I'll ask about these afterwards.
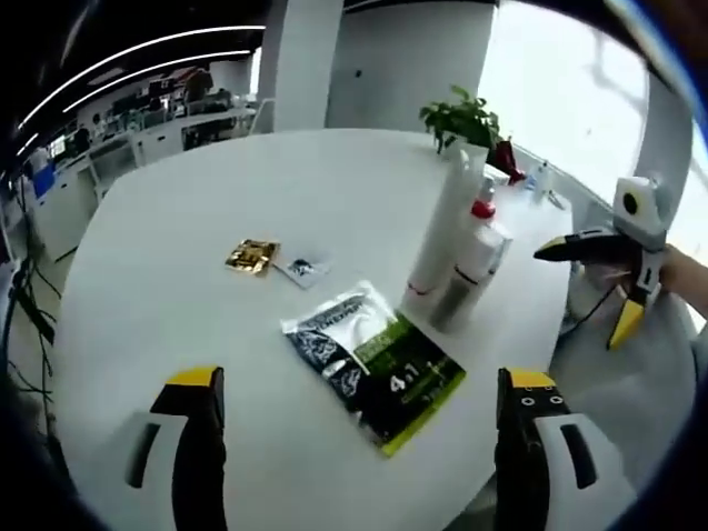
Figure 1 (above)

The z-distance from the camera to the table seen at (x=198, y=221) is 13.6 inches.
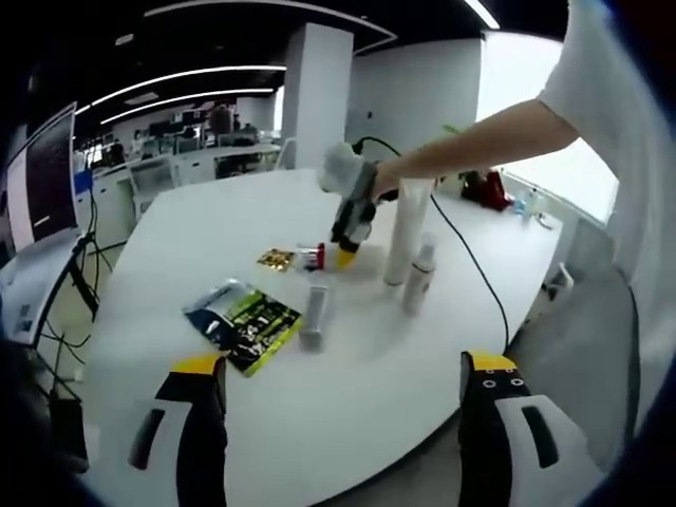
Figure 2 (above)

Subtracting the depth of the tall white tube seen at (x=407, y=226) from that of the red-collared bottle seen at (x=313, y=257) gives 4.4 inches.
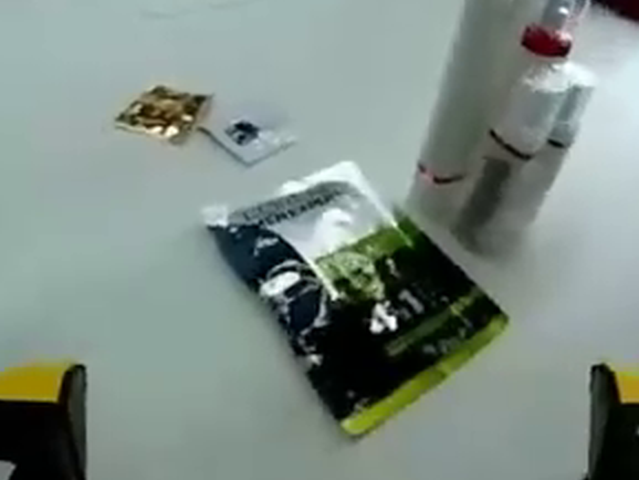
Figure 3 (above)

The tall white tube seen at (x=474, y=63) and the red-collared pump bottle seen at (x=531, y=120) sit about 1.7 inches from each other.
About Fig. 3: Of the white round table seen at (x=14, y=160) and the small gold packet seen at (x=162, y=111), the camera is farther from the small gold packet.
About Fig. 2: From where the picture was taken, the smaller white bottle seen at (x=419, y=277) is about 11.3 inches away.
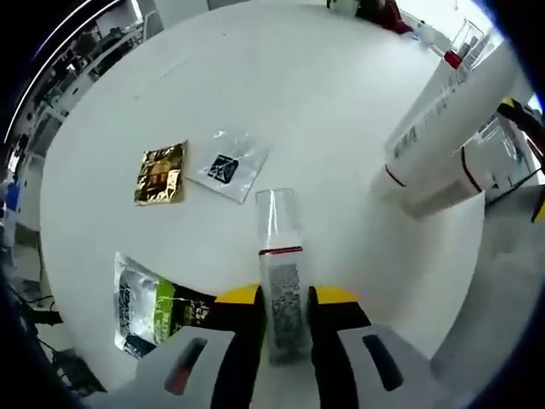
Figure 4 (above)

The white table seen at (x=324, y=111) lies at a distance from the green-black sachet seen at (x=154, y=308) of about 10.2 inches.
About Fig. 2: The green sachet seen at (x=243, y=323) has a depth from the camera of 10.8 inches.
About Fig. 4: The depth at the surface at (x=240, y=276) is 5.0 inches.
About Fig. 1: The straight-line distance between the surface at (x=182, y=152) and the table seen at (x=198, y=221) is 25.8 inches.
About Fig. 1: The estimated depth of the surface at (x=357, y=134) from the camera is 39.5 inches.
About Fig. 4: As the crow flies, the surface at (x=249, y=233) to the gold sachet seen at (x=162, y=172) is 4.3 inches.
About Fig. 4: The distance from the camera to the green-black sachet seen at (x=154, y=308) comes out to 4.5 inches.
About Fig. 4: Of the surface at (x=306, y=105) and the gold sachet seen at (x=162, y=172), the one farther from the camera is the surface at (x=306, y=105).
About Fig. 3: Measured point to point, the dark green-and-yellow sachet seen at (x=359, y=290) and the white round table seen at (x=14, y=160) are 10.5 inches apart.
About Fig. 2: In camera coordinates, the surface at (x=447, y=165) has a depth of 10.3 inches.
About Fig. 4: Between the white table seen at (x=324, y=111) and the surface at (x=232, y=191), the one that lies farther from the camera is the white table seen at (x=324, y=111).
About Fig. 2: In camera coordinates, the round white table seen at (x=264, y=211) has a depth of 24.4 inches.
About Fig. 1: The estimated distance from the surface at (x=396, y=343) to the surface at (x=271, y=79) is 117.9 inches.
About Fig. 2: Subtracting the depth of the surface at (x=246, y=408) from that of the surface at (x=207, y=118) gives 121.0 inches.
